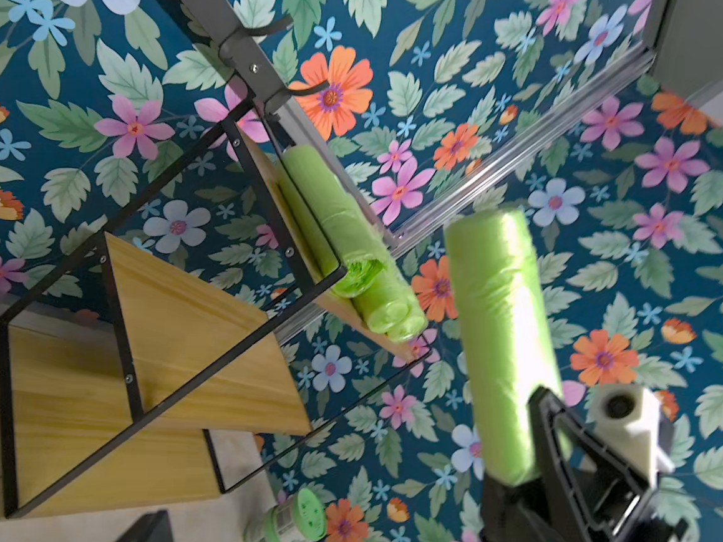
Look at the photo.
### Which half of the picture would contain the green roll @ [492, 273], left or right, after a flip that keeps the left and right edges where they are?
right

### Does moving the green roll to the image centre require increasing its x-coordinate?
no

